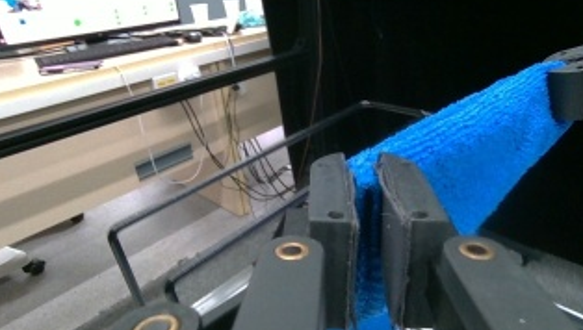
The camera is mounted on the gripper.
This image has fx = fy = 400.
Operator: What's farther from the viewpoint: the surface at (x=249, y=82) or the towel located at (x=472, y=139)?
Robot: surface at (x=249, y=82)
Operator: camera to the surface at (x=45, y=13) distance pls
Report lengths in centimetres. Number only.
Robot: 138.2
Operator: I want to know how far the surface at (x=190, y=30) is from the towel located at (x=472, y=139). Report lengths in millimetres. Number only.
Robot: 1575
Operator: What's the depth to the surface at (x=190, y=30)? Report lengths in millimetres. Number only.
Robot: 1557
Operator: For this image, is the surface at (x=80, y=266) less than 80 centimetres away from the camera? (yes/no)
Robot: No.
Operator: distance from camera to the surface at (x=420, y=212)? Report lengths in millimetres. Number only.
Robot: 75
